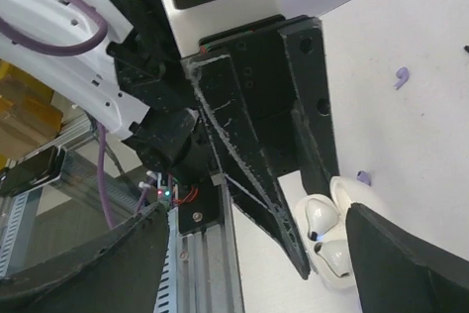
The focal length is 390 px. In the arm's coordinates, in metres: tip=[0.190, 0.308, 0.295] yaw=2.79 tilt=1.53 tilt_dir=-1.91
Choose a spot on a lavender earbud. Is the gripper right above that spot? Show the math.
Lavender earbud: at (401, 76)
Spot straight below the gripper: (306, 259)
Error right in the picture ≈ 0.078 m
Error up in the picture ≈ 0.326 m
Picture right, in the arm's axes = (cos(yaw), sin(yaw)) = (cos(2.79), sin(2.79)) = (-0.939, 0.344)
Picture up, in the arm's axes = (-sin(yaw), cos(yaw)) = (-0.344, -0.939)
Move = error right · picture right + error up · picture up = 0.078 · (-0.939, 0.344) + 0.326 · (-0.344, -0.939) = (-0.185, -0.279) m
Goal = tip + move = (0.190, 0.308) + (-0.185, -0.279) = (0.005, 0.029) m
Distance to move = √((-0.185)² + (-0.279)²) = 0.335 m
Lined up (within 0.02 m)? 0.335 ≥ 0.02, so no
